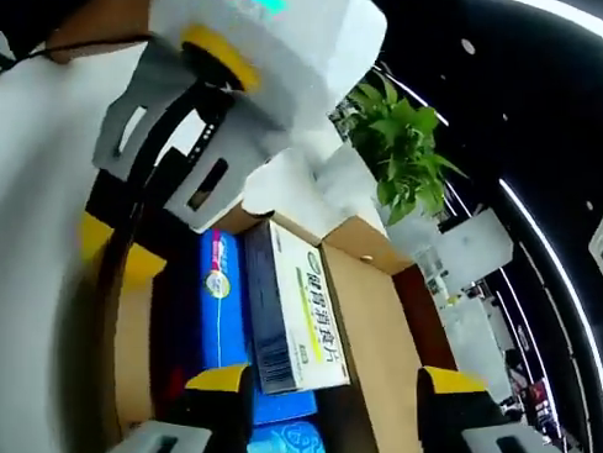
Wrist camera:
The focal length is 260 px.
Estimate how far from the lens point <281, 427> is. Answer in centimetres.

Estimated at 13.0 cm.

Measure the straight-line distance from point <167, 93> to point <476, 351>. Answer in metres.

Just about 1.086 m.

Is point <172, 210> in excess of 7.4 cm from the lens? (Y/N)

Y

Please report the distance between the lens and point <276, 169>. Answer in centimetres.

Approximately 48.6 cm.

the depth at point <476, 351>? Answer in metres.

About 0.731 m from the camera.

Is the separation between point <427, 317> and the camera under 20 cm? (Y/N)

N

